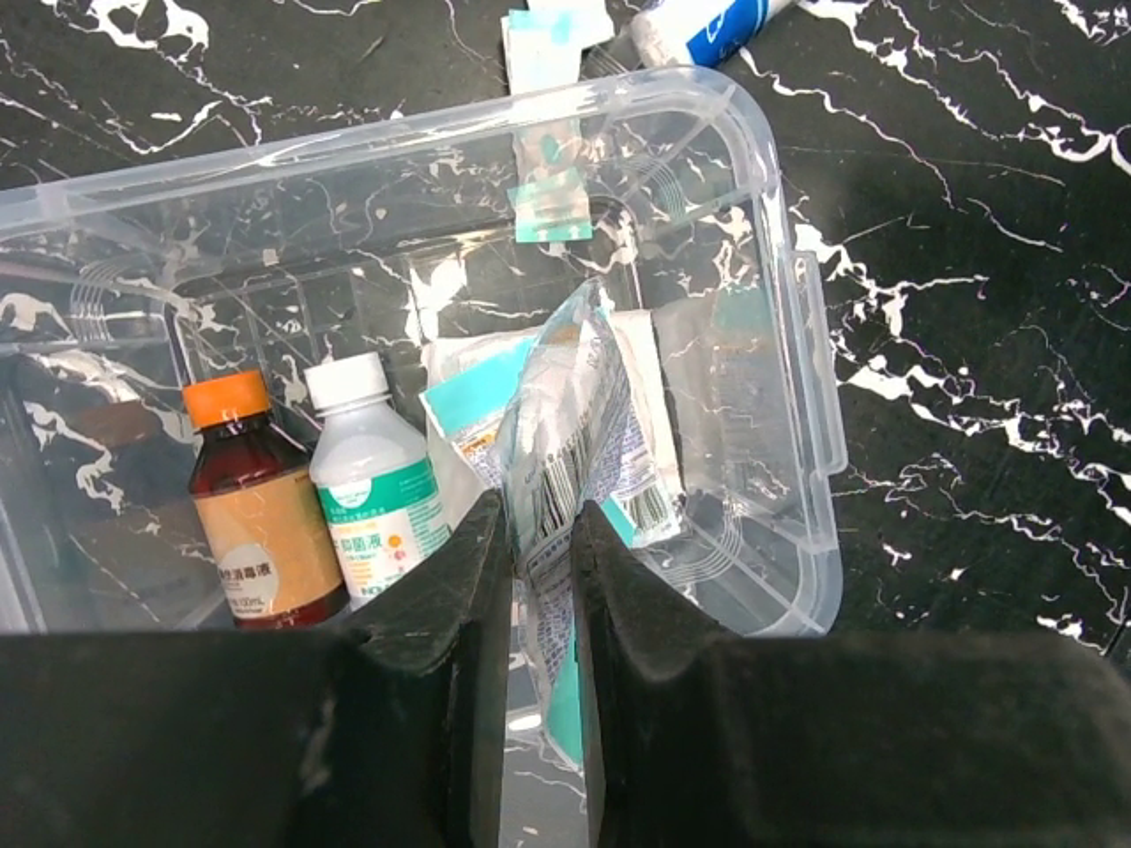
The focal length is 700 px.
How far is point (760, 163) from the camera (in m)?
0.178
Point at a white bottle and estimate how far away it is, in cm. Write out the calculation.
Position in the image: (371, 469)
Edge pixels: (319, 492), (427, 458)
Span in pixels = √((427 − 319)² + (492 − 458)²) = 113 px
True span ≈ 4.1 cm
Depth = focal length × true span / span in pixels = 700 × 4.1 / 113 = 25.4 cm
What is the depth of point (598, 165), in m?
0.227
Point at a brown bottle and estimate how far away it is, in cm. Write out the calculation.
Position in the image: (253, 493)
Edge pixels: (201, 519), (313, 487)
Span in pixels = √((313 − 201)² + (519 − 487)²) = 116 px
True span ≈ 4.0 cm
Depth = focal length × true span / span in pixels = 700 × 4.0 / 116 = 24.1 cm
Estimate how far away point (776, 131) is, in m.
0.297
